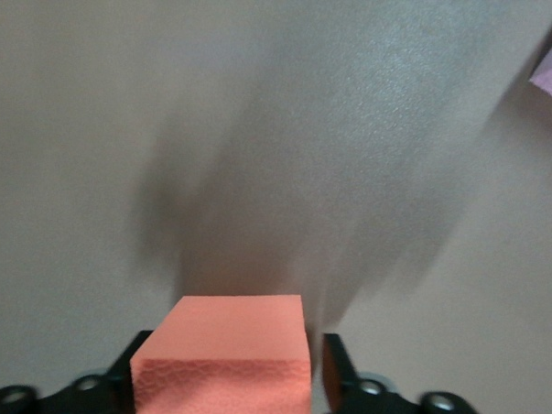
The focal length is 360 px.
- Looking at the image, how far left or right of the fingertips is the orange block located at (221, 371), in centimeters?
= left: 0.3
